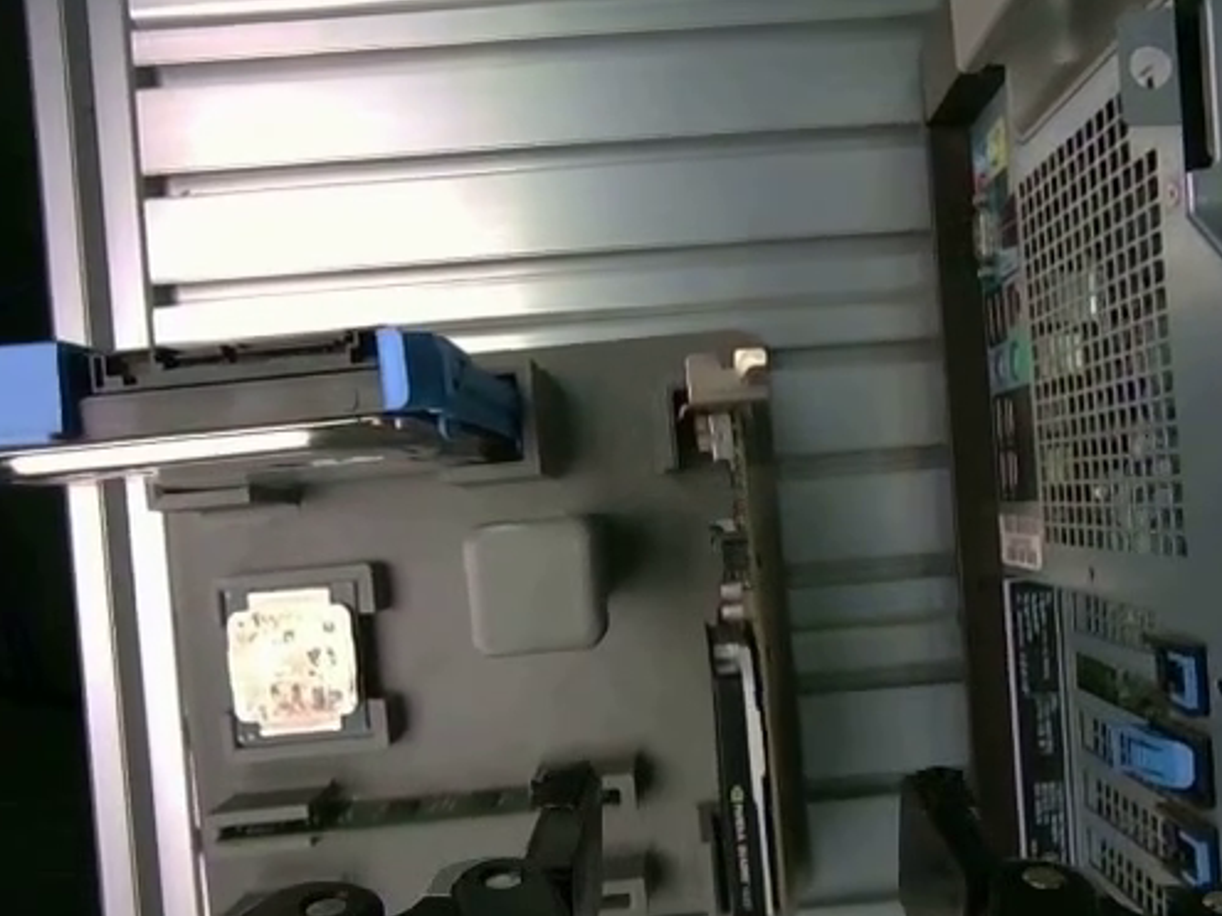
the processor chip located at (290, 643) width = 1.7 inches.
the processor chip located at (290, 643) range from camera = 13.1 inches.
